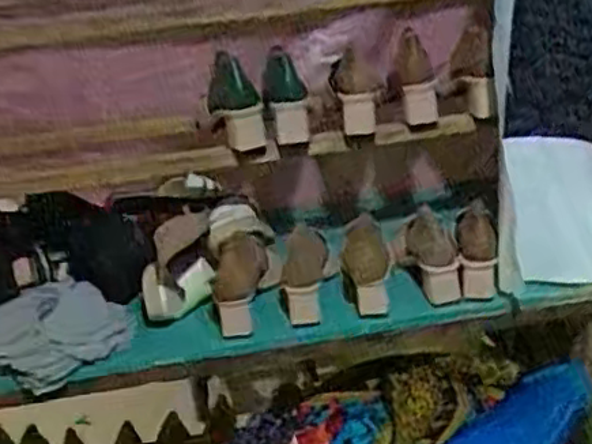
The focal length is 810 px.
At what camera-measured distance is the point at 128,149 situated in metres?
1.32

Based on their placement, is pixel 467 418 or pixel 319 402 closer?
pixel 467 418

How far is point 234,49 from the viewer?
125.7cm

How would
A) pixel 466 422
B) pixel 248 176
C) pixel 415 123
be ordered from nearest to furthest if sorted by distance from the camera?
pixel 466 422
pixel 415 123
pixel 248 176

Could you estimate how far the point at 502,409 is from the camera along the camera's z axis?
1056mm

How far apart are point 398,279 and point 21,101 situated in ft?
2.27

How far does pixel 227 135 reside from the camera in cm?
115.2

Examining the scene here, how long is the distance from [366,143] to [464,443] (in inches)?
18.04

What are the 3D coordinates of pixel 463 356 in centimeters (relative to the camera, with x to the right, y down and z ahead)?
(26.2, 21.0, 124.9)

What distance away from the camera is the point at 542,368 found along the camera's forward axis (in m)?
1.20

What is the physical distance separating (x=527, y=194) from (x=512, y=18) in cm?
26.7

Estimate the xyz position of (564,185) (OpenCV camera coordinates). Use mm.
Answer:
(396, -53, 1174)

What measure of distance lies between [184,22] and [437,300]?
0.55m

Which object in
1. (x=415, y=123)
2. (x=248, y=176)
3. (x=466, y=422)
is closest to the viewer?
(x=466, y=422)

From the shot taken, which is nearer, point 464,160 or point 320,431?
point 320,431

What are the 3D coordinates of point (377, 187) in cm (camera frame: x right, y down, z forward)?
(14.1, -6.0, 138.2)

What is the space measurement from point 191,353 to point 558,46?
2.140 feet

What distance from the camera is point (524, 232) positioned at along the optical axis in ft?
3.87

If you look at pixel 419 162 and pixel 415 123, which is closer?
pixel 415 123

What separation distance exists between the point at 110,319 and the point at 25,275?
170 millimetres

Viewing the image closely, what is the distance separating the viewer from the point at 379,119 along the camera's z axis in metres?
1.15

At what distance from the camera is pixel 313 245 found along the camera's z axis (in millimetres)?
1253

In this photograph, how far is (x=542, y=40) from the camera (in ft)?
3.39
